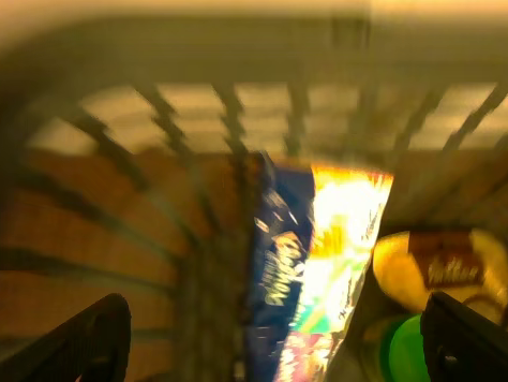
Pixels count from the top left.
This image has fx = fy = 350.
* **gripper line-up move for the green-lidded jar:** Right by 7.6 centimetres and down by 14.9 centimetres.
